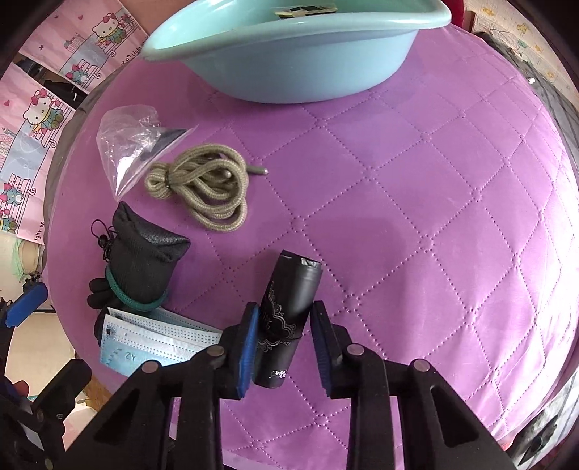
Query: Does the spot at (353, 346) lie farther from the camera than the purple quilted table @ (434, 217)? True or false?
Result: False.
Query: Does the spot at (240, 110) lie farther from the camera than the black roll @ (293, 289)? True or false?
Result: True.
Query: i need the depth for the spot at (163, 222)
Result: 17.1cm.
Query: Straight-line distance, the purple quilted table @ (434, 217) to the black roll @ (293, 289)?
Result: 10.1cm.
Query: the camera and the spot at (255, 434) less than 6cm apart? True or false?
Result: False.
